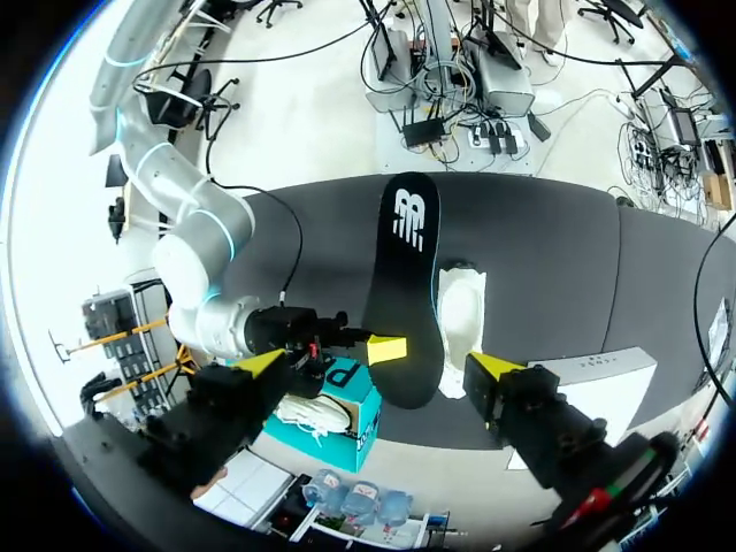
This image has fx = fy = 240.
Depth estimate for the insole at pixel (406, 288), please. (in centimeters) 23.0
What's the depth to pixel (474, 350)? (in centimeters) 36.3
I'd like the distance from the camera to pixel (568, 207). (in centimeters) 36.6
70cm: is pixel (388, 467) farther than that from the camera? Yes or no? yes
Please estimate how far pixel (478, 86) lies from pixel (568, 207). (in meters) 0.841
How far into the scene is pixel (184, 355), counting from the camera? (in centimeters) 222.5
